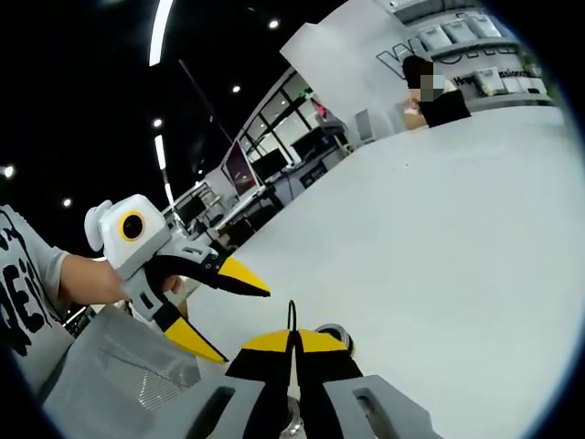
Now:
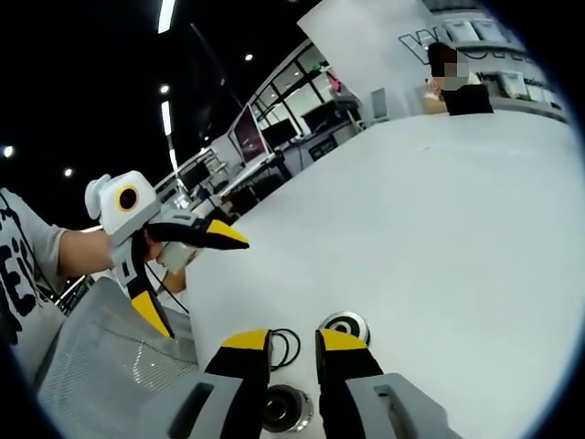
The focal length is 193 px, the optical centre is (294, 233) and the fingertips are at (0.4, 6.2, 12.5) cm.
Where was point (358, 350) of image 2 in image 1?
[336, 352]
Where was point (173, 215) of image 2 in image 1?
[183, 247]
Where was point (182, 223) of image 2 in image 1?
[192, 259]
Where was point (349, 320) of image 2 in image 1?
[333, 331]
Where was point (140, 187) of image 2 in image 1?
[145, 212]
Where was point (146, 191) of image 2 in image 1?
[153, 217]
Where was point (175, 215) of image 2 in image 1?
[186, 247]
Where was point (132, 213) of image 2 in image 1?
[139, 242]
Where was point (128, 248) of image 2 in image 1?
[142, 279]
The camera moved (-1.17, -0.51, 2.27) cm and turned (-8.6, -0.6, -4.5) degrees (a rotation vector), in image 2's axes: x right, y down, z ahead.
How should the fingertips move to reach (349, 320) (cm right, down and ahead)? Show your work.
Match in image 1: (333, 331)
Lens distortion: large, but it mostly cancels out here
With the camera's turn undone = (333, 331) rotated by (8.6, 0.6, 4.5) degrees = (326, 300)
Shift in x = 326 - 349 = -23 px
Pixels from centre = 326 - 294 = 32 px
Depth = (focal length * move right - pixels from centre * move ahead) / shift = (193 * (-1.17) - 32 * 2.27) / (-23) = (-225.81 - 72.64) / (-23) = -298.45 / (-23) = 13.0 cm
Right of the camera: about 4.1 cm
Down from the camera: about 6.5 cm
Offset = (right, down, depth) - fingertips = (4.1, 6.5, 13.0) - (0.4, 6.2, 12.5) = (3.7, 0.3, 0.5) cm
Between the fingers? maybe
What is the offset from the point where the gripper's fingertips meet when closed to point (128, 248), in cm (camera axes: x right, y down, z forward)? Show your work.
Match in image 1: (142, 279)
Lens distortion: too large to triangulate
Estimated depth: about 15.4 cm
Right of the camera: about -18.3 cm
Down from the camera: about 1.7 cm
Offset = (right, down, depth) - fingertips = (-18.3, 1.7, 15.4) - (0.4, 6.2, 12.5) = (-18.7, -4.5, 2.9) cm
Between the fingers? no
